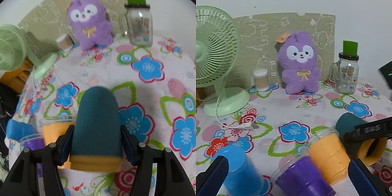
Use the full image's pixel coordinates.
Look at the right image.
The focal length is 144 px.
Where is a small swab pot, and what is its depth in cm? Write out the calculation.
Position in the image: (260, 80)
Opposite edges: (260, 68), (262, 91)
Size in pixels = √((262 - 260)² + (91 - 68)²) = 23 px
Real size ≈ 8.6 cm
Depth = focal length · real size / size in pixels = 144 · 8.6 / 23 = 53.8 cm
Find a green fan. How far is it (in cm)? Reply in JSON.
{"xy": [199, 48], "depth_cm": 25.7}
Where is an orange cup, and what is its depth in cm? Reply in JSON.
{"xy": [329, 158], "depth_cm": 21.4}
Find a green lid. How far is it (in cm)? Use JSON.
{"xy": [350, 48], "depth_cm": 40.2}
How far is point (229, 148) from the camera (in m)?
0.207
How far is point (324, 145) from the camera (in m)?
0.226
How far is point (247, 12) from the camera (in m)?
0.399
